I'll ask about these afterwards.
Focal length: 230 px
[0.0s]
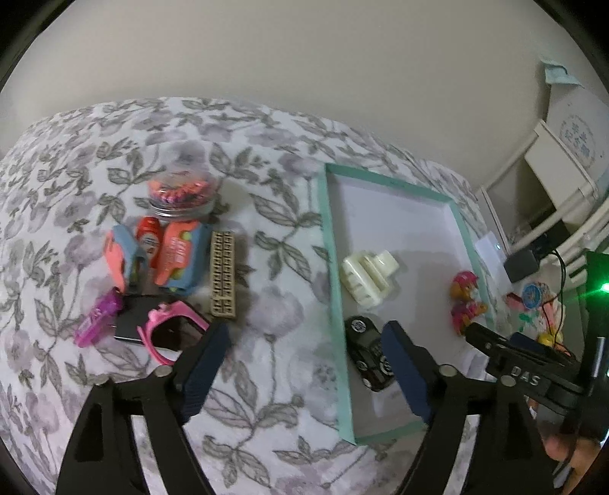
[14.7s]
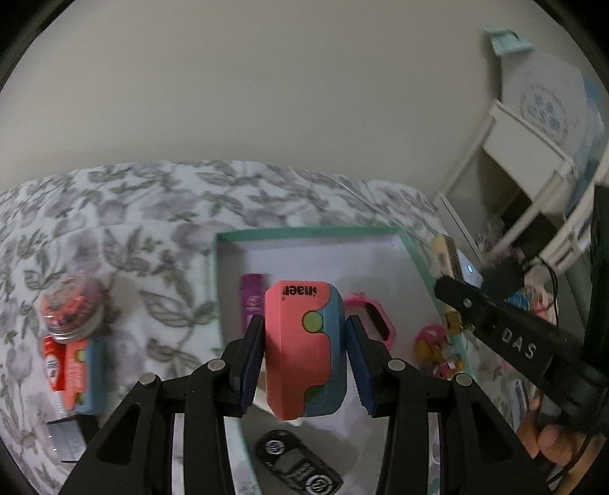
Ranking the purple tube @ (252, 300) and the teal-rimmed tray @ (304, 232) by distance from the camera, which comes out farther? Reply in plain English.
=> The teal-rimmed tray, it's more distant.
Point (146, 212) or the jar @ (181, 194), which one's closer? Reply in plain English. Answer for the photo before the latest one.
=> The jar @ (181, 194) sits closer.
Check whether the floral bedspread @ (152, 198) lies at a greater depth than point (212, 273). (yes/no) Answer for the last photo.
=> yes
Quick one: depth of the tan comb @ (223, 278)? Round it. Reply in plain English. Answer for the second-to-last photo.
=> 0.18 m from the camera.
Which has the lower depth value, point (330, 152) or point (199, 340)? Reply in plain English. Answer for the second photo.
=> Point (199, 340) is closer.
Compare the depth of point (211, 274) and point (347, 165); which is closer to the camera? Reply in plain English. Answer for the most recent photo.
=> Point (211, 274) is closer.
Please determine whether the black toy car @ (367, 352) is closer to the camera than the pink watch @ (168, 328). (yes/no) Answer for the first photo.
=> no
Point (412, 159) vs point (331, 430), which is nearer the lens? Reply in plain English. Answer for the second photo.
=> Point (331, 430) is closer.
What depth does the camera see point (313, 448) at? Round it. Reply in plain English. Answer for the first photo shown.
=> 0.15 m or so.
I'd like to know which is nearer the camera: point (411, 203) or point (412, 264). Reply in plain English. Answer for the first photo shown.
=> Point (412, 264) is closest.
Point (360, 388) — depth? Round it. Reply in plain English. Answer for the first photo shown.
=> I'd say 0.18 m.
